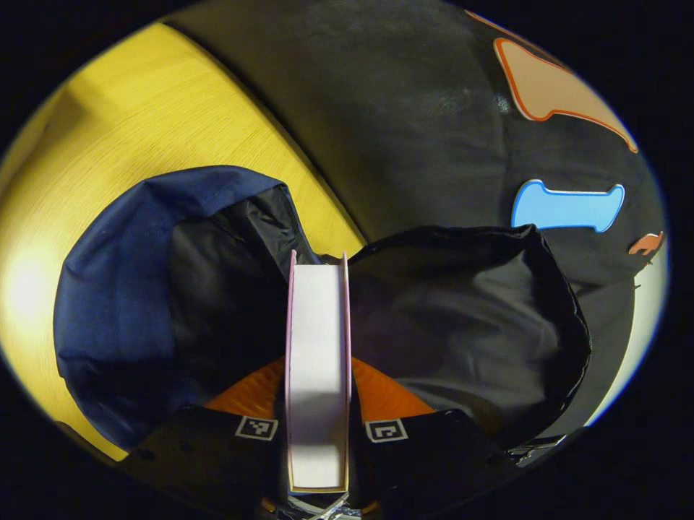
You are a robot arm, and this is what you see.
Operator: Tell me if the surface at column 431, row 104 is nearer to the camera than 15 cm.
A: Yes
B: No
Robot: B: No
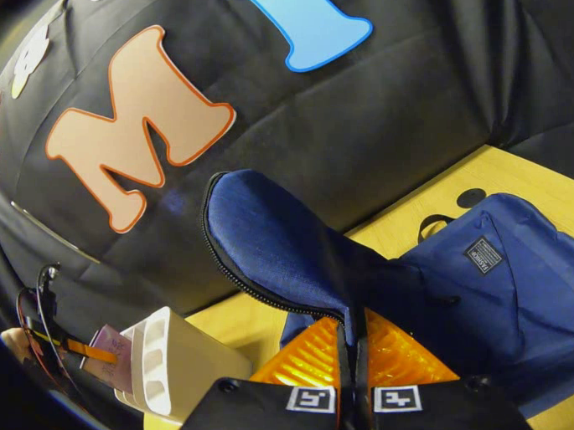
Operator: Tell me if the bookshelf at pixel column 173, row 369 is nearer to the camera than 51 cm.
A: Yes
B: No
Robot: A: Yes
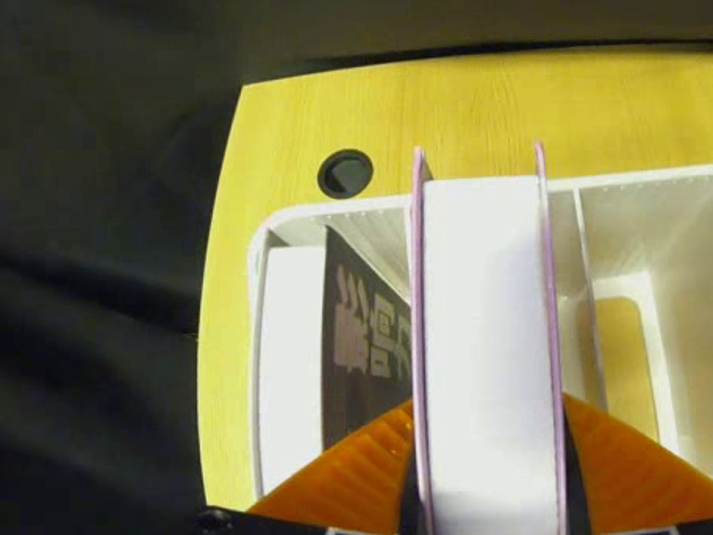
Operator: Tell me if the yellow table at pixel column 621, row 110 is nearer to the camera than 84 cm.
A: Yes
B: No
Robot: A: Yes
